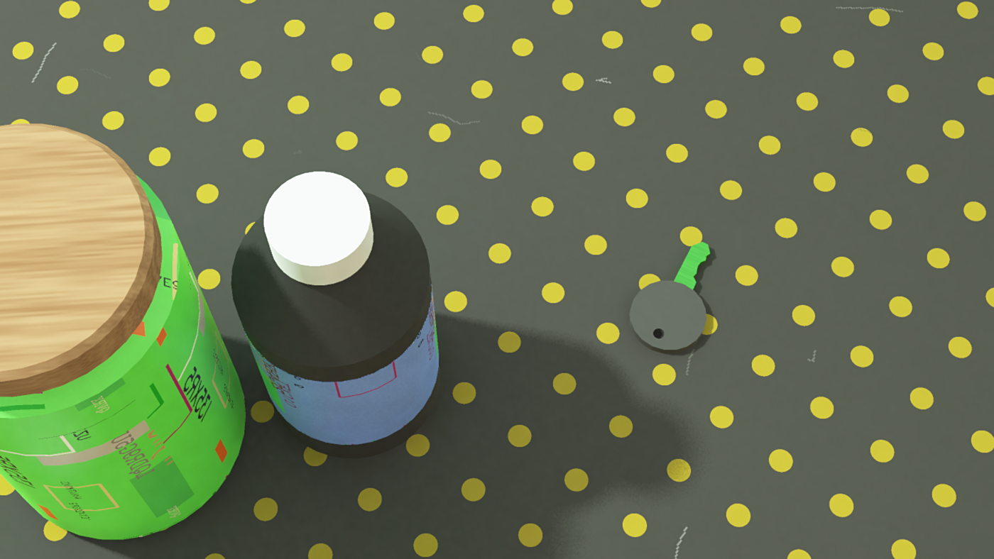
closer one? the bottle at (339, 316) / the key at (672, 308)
The bottle
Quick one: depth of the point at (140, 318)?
Approx. 40.6 cm
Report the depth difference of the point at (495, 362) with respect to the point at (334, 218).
Approx. 11.5 cm
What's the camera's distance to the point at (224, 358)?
Approx. 49.4 cm
